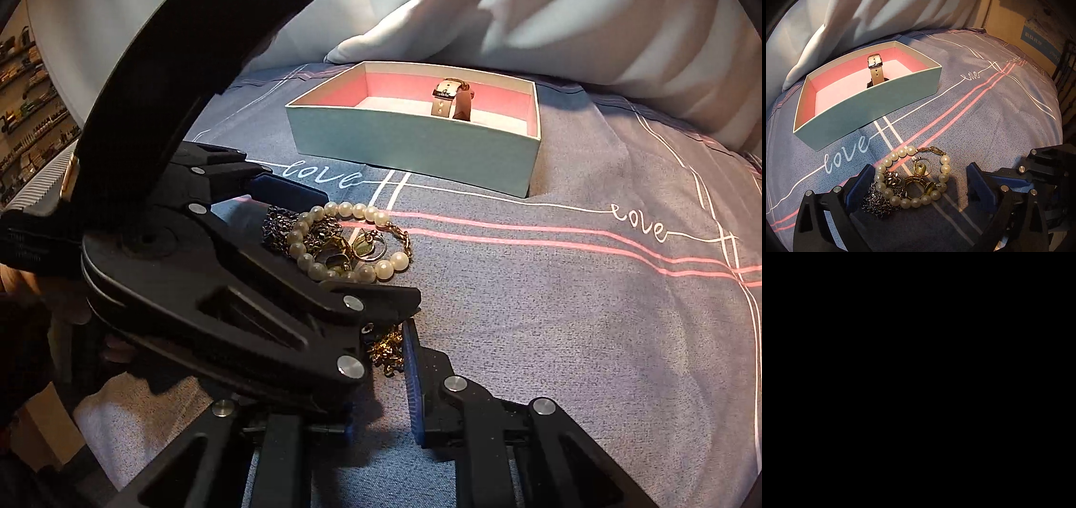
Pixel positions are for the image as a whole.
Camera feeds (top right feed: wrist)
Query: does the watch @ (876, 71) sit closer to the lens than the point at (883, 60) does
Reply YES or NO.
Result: YES
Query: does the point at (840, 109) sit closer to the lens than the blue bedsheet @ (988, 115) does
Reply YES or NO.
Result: YES
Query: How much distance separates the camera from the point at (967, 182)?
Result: Around 10.5 cm.
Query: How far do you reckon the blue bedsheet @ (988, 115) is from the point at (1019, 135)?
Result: Looks like 5.7 cm.
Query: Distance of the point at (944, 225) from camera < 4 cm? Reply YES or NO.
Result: NO
